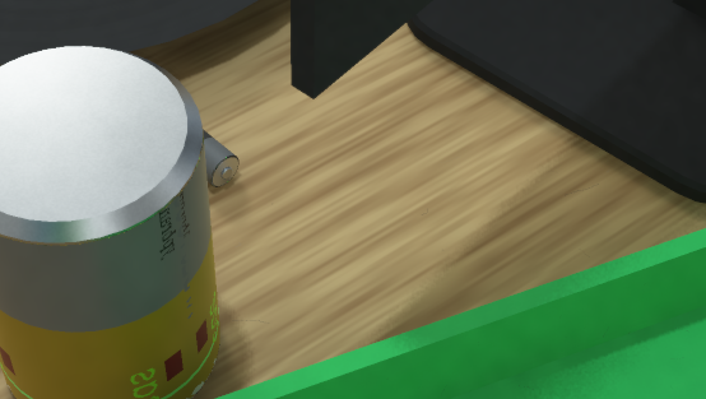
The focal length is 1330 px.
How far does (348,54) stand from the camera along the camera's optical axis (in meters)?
0.357

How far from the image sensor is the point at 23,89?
14.98 inches

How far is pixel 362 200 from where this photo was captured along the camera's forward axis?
50.1 centimetres

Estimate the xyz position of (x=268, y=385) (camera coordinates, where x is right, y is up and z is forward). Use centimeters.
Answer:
(-2.5, -5.6, 39.9)

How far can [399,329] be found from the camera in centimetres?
46.4

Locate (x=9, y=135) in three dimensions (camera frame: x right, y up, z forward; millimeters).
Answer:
(-95, 18, 369)

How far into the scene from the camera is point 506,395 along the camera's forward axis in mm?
445

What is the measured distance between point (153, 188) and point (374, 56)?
20.8 centimetres

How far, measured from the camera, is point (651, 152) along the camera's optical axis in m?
0.507

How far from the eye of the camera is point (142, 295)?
1.245 feet

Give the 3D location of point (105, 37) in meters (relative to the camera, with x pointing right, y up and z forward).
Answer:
(-0.098, 0.064, 0.527)

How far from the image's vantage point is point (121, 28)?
0.533 metres

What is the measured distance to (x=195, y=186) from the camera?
37.4 centimetres
